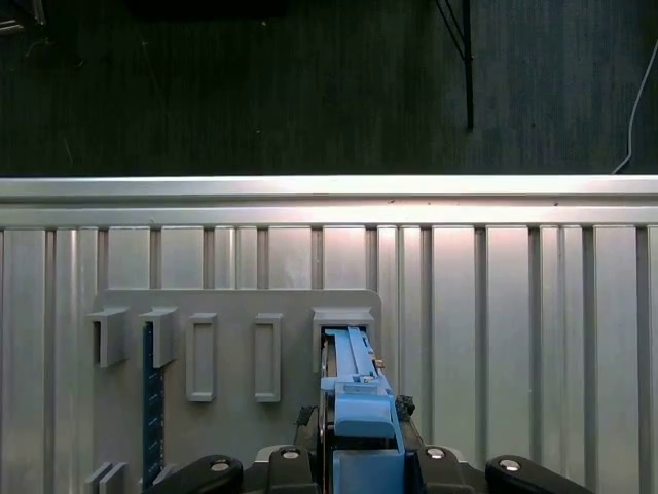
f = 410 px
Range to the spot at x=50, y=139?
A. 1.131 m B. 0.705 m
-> A
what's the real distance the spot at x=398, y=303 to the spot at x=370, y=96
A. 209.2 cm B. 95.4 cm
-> B
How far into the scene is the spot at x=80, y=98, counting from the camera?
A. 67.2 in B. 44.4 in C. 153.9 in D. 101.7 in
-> B
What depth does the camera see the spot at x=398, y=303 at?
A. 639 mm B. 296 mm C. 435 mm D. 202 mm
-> B
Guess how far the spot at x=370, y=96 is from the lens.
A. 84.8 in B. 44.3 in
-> B
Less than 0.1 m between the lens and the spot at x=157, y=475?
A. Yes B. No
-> B
